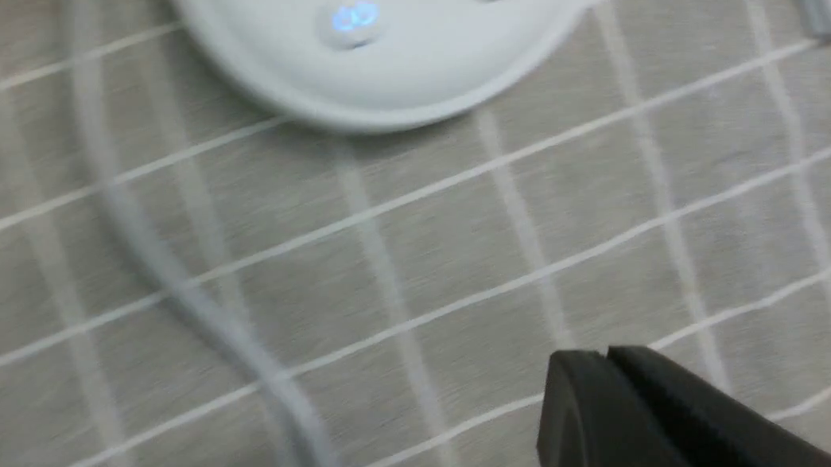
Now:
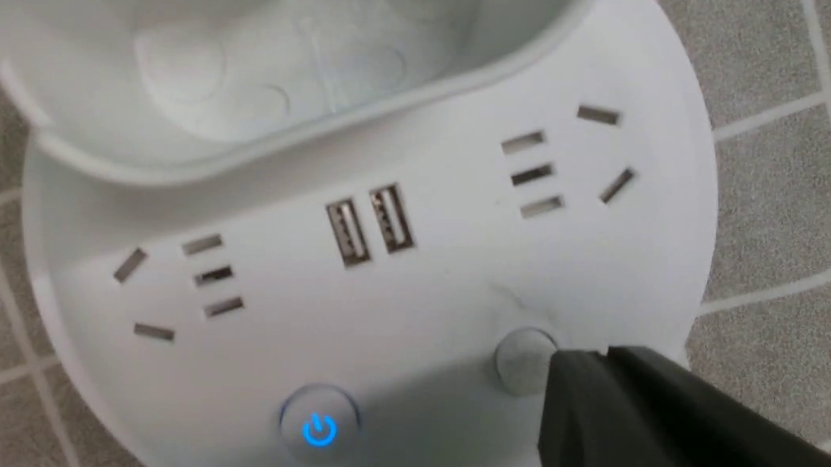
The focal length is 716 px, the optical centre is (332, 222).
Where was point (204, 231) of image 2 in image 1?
out of view
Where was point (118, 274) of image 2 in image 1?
out of view
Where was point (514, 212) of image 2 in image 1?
out of view
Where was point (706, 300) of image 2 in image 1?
out of view
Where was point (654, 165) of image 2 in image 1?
out of view
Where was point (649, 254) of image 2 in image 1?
out of view
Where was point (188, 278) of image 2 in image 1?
out of view
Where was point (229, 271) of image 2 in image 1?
out of view
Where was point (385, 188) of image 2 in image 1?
out of view
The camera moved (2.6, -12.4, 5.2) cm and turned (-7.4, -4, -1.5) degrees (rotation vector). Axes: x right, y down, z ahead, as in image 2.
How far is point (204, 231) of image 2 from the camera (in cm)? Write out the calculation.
Match in image 1: out of view, so can't triangulate
Estimated depth ≈ 13.8 cm
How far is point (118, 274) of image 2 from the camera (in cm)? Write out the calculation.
Match in image 1: out of view, so can't triangulate
Estimated depth ≈ 13.9 cm
